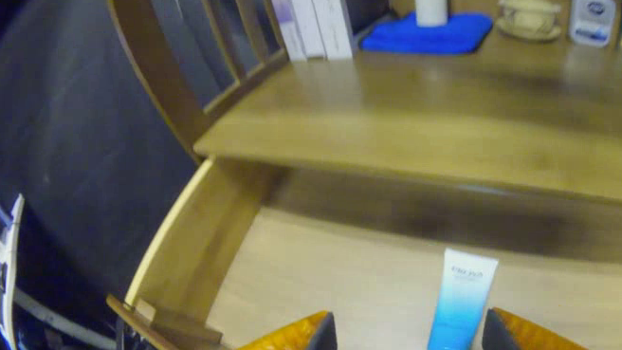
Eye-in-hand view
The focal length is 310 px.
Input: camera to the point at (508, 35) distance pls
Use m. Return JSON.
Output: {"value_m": 0.300}
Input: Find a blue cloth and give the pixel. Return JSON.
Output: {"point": [426, 33]}
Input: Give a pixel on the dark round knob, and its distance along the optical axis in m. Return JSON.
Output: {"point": null, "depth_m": null}
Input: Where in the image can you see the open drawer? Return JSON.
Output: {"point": [198, 249]}
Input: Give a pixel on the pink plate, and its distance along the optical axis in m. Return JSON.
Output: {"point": null, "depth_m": null}
